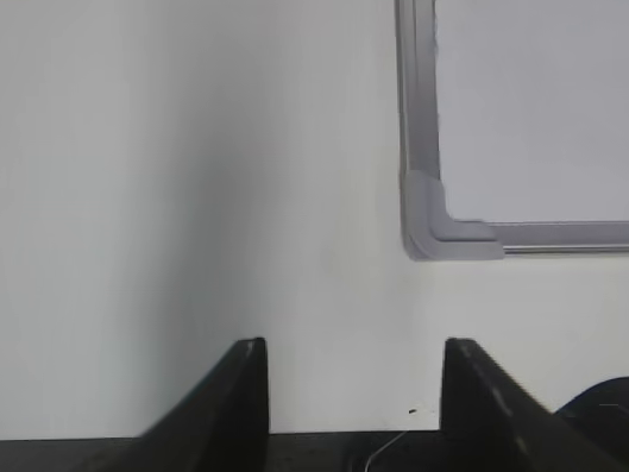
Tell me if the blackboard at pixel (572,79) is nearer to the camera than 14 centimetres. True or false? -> False
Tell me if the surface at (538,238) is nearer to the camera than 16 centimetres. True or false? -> False
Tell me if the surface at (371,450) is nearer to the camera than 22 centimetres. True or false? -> False
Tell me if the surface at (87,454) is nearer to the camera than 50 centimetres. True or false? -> True
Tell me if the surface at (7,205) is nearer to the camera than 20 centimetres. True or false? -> False
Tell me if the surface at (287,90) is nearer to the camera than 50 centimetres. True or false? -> True
